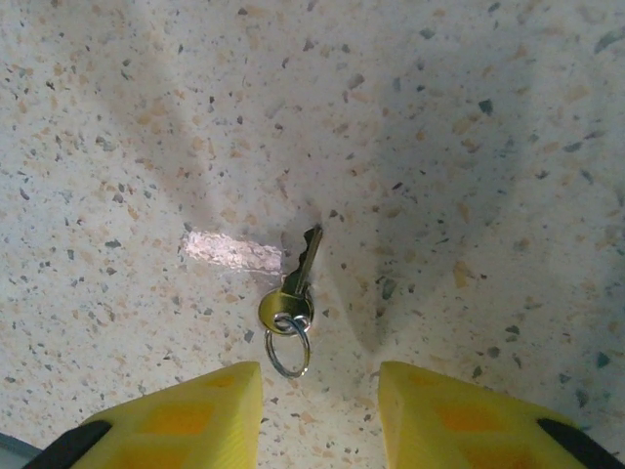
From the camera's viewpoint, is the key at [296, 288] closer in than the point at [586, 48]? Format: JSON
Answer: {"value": false}
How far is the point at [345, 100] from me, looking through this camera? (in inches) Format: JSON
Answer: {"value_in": 3.2}
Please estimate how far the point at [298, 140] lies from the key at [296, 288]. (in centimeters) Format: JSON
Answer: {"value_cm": 3.6}
